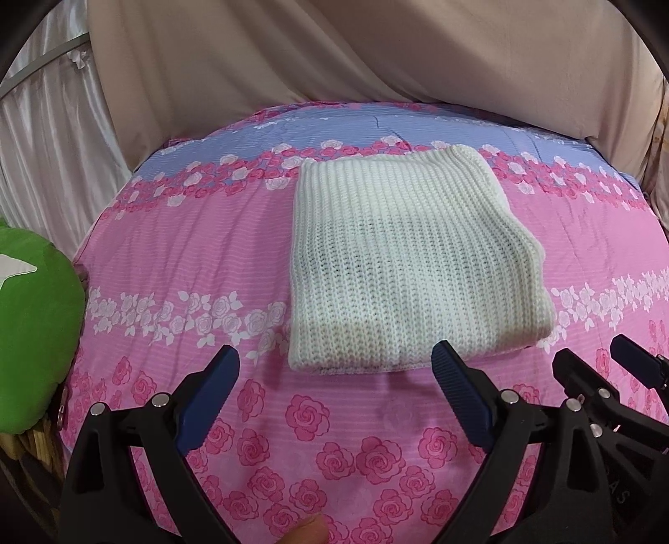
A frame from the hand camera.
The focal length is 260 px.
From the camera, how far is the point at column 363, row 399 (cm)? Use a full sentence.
Relative to the camera, the point at column 363, row 399 sits at a depth of 18.9 centimetres.
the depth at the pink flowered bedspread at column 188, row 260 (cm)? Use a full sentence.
The pink flowered bedspread at column 188, row 260 sits 28.2 centimetres from the camera.
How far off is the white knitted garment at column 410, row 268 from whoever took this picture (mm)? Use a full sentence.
Seen from the camera, the white knitted garment at column 410, row 268 lies at a depth of 181 millimetres.
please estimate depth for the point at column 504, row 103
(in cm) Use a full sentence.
The distance from the camera to the point at column 504, row 103 is 39.5 centimetres.
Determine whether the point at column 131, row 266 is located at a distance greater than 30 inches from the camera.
No
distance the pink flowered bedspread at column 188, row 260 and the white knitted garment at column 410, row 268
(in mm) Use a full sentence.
The vector from the pink flowered bedspread at column 188, row 260 to the white knitted garment at column 410, row 268 has a length of 256 millimetres.
